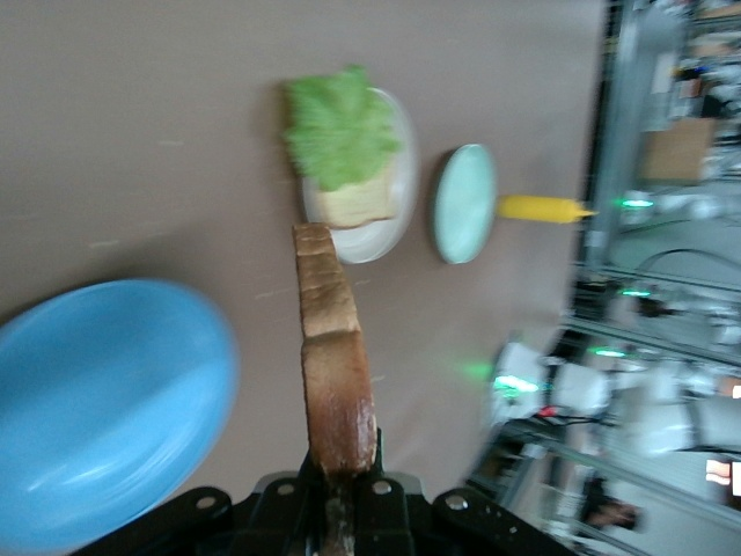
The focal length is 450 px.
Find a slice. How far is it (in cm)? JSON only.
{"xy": [329, 346], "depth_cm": 14.1}
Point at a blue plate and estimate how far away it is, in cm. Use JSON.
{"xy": [104, 404], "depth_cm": 34.2}
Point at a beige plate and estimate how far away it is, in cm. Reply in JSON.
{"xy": [398, 177], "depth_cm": 60.1}
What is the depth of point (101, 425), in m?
0.343
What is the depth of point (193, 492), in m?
0.111
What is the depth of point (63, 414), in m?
0.318
